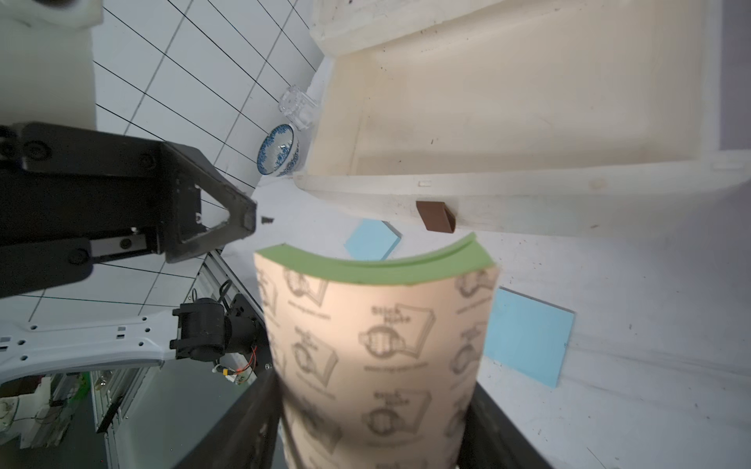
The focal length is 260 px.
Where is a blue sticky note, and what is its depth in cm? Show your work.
Position in the image: (528, 326)
Edge pixels: (516, 369), (538, 301)
Size in the image = sqrt((538 - 516)^2 + (369 - 301)^2) = 71 px
True size ≈ 7.7 cm
Depth = focal length * true size / size in the image = 260 * 7.7 / 71 = 28.2 cm
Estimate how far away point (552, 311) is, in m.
0.294
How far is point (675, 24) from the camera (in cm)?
16.5
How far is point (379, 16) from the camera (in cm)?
20.3
